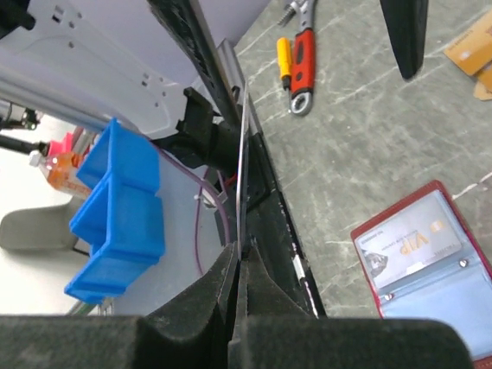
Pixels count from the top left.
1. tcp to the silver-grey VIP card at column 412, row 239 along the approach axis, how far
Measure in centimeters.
Approx. 11.4 centimeters.
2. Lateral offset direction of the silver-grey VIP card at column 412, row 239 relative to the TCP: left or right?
Right.
